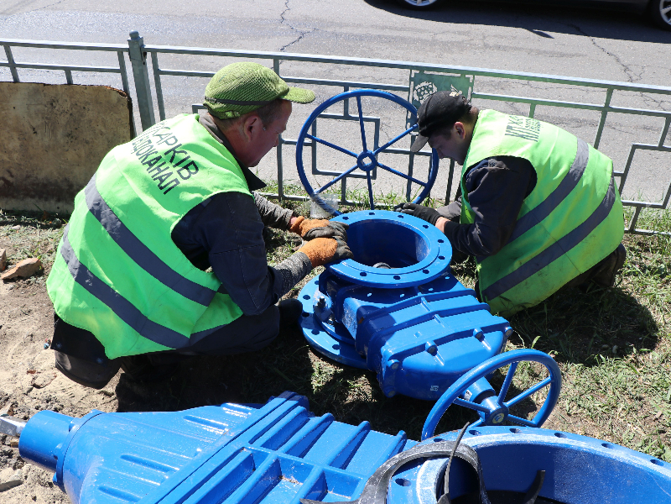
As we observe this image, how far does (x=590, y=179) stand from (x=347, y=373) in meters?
1.67

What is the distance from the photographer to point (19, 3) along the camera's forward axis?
29.5 ft

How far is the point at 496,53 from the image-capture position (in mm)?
7410

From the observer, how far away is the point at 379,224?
3.01 metres

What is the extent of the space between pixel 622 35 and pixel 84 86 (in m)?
7.58

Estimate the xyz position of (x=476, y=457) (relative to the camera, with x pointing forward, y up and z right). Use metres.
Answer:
(1.28, -0.47, 0.33)

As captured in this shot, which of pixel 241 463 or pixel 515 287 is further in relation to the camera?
pixel 515 287

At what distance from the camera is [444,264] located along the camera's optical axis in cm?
263

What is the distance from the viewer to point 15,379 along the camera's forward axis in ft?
9.20

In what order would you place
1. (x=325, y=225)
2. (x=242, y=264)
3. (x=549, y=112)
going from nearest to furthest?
(x=242, y=264) → (x=325, y=225) → (x=549, y=112)

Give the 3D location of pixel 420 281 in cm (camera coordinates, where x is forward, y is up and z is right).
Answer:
(254, -14, 39)

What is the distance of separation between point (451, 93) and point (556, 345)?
4.95 feet

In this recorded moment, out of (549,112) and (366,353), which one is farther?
(549,112)

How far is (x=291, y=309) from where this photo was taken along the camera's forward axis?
312 cm

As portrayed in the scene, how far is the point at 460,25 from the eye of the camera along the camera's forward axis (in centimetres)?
833

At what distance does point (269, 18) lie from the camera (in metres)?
8.53

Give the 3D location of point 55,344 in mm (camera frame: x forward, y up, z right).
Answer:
(2461, -412, -1243)

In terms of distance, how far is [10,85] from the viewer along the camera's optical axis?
147 inches

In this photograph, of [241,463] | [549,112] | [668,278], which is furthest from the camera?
[549,112]

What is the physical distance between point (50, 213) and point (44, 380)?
5.59 feet

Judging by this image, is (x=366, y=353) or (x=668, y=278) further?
(x=668, y=278)

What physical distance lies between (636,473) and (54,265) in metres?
2.35

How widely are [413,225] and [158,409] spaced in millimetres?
1579
